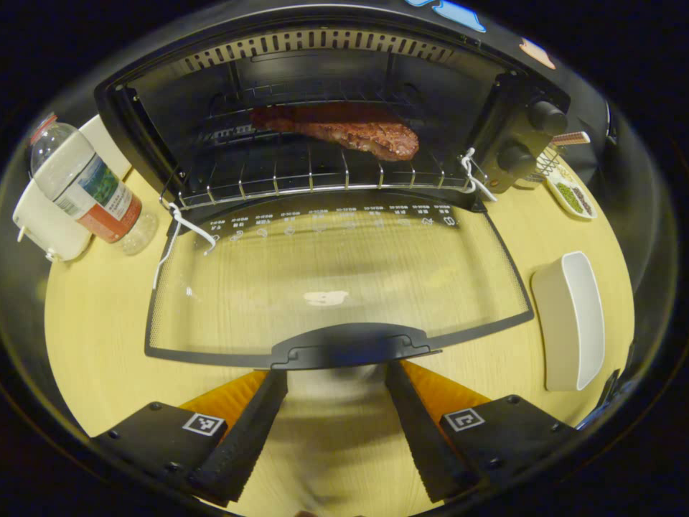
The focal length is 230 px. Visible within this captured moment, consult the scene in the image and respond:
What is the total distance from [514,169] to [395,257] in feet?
0.480

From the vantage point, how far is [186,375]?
131mm

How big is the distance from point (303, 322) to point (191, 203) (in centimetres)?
14.0

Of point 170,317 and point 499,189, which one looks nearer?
point 170,317

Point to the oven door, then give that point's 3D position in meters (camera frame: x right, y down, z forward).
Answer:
[329,280], at (-0.011, 0.019, 0.174)

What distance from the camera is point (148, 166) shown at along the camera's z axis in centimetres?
11.5

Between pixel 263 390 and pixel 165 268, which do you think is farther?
pixel 165 268

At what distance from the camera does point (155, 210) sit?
0.207 meters

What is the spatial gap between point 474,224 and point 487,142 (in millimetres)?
98

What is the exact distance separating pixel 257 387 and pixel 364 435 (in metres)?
0.093

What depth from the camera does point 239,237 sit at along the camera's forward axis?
0.186 meters

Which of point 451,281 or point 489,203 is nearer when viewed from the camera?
point 451,281

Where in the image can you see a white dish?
[569, 319]

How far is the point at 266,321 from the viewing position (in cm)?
15.5

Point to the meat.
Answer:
[340,129]

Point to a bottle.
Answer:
(85, 187)

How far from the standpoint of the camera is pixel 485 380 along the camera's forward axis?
0.139m

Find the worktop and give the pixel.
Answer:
(100, 337)

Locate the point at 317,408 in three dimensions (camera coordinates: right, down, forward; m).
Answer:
(-0.017, 0.120, 0.129)

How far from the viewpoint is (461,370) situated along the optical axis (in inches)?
5.70

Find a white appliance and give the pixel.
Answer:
[46,222]

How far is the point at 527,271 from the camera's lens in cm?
18.9

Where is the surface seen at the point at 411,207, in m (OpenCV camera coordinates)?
(0.065, -0.056, 0.209)
